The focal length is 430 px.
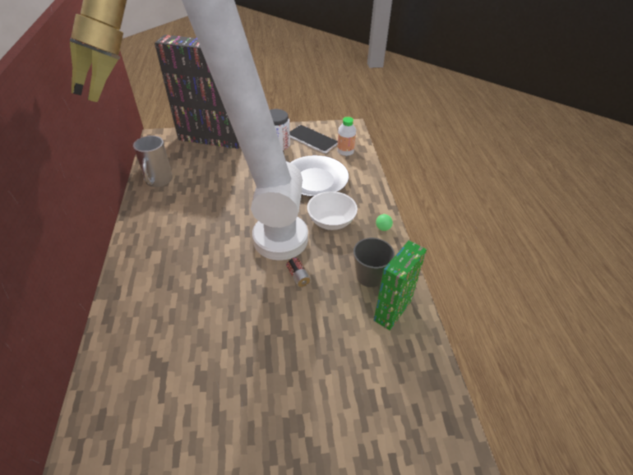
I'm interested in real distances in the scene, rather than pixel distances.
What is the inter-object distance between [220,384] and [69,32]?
771 millimetres

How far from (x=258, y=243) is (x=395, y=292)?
35.1 cm

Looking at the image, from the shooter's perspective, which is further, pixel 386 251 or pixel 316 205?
pixel 316 205

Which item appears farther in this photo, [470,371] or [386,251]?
[470,371]

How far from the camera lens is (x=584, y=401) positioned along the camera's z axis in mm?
1598

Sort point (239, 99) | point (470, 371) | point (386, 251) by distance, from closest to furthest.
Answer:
point (239, 99), point (386, 251), point (470, 371)

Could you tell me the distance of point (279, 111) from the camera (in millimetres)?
1253

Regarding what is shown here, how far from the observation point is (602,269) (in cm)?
205.1

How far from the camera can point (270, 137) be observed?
0.802 metres

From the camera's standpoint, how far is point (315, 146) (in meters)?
1.298

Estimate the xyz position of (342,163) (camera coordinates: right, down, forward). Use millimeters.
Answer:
(76, -219, 1256)

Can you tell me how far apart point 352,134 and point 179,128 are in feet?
1.700

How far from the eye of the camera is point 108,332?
84.9cm

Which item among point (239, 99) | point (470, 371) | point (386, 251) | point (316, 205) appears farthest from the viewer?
point (470, 371)

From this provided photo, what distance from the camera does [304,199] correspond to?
3.741ft

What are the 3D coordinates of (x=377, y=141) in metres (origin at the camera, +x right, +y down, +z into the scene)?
(0.398, -0.623, 2.779)

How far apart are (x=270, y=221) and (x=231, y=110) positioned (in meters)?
0.253

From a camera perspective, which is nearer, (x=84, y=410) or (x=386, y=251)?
(x=84, y=410)

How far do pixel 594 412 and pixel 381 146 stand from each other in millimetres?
1795

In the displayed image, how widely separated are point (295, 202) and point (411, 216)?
151.7cm

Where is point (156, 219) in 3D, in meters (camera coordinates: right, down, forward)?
(-0.401, -0.047, 1.076)

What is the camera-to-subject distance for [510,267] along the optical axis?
2050 mm

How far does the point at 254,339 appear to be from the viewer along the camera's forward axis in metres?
0.844
